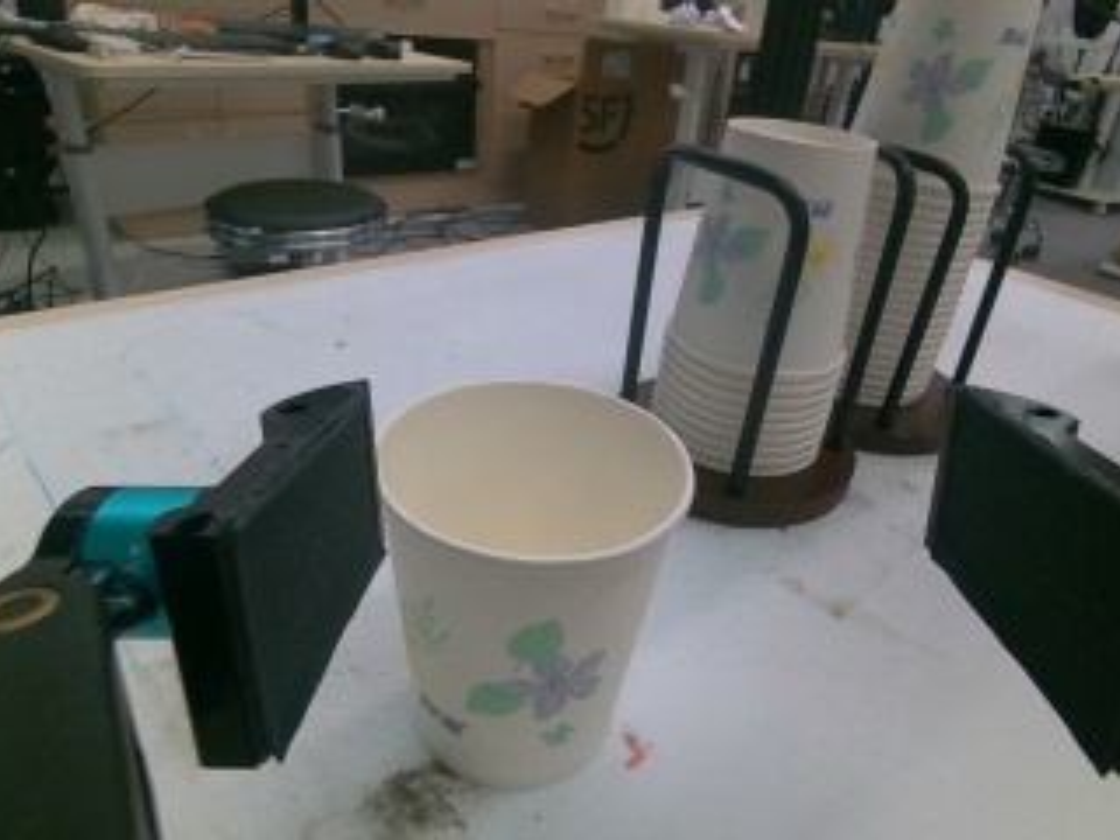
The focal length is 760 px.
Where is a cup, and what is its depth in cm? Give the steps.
Pixel: (533, 470)
Edges: (535, 383), (535, 785)
Apparent size = 785 - 383 = 402 px
Physical size ≈ 9.9 cm
Distance from the camera = focal length * physical size / apparent size = 760 * 9.9 / 402 = 18.7 cm
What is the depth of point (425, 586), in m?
0.155
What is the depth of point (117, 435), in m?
0.300
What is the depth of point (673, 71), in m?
2.669
